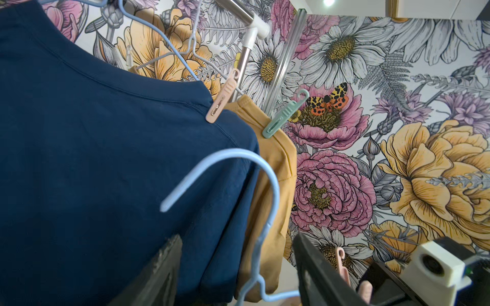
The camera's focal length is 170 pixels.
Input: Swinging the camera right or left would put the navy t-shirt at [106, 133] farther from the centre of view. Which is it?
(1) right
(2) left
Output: (1) right
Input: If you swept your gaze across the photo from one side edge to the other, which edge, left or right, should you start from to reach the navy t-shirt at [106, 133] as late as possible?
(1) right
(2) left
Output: (1) right
